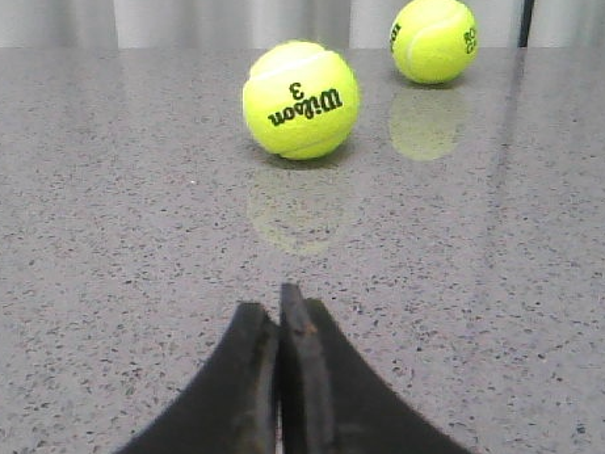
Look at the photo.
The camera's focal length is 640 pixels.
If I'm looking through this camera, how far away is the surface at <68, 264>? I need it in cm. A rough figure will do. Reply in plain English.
The camera is separated from the surface at <68, 264> by 29cm.

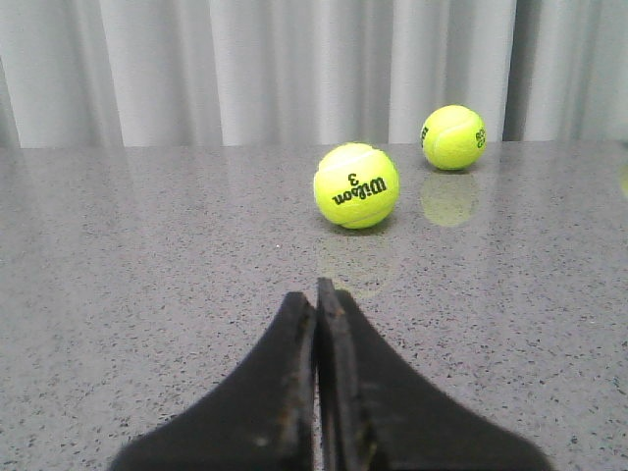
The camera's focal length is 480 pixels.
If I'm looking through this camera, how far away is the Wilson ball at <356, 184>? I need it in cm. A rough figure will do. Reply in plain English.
The camera is separated from the Wilson ball at <356, 184> by 37cm.

